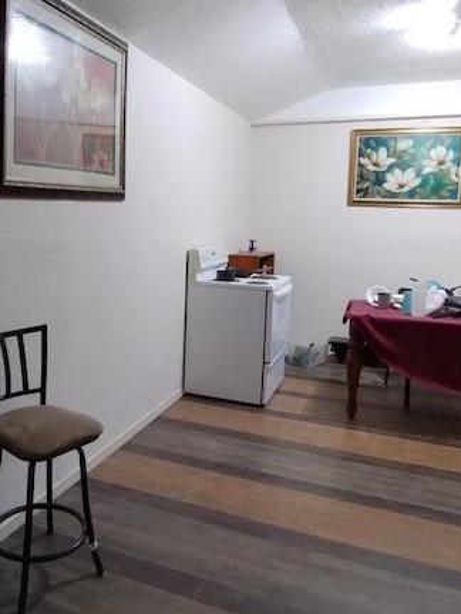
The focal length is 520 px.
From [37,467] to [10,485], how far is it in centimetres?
21

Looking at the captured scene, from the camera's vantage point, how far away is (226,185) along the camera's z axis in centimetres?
457

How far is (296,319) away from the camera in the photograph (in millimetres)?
5398

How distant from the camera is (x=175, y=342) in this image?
3.81 metres

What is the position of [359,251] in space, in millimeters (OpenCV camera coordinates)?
(1176, -553, 5129)

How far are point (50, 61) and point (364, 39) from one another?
95.0 inches

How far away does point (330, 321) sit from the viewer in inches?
209

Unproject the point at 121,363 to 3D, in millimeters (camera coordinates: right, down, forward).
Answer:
(-654, 326, 3004)

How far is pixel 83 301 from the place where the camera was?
100 inches

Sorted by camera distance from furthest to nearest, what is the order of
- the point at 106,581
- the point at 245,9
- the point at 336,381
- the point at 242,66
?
the point at 336,381
the point at 242,66
the point at 245,9
the point at 106,581

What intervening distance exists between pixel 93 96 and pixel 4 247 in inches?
35.8

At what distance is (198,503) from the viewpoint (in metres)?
2.58

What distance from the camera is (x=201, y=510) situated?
99.3 inches

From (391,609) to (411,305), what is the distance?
85.5 inches

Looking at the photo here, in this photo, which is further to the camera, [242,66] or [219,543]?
[242,66]

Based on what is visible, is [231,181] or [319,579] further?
[231,181]

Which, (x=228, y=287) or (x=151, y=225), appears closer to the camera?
(x=151, y=225)

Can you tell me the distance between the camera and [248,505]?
261 centimetres

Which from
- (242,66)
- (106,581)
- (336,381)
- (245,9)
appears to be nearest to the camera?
(106,581)

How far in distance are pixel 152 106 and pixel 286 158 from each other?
7.64 ft

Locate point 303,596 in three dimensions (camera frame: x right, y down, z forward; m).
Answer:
(0.24, 1.04, 2.05)

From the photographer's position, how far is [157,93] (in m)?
3.09

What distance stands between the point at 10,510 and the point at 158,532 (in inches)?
25.4
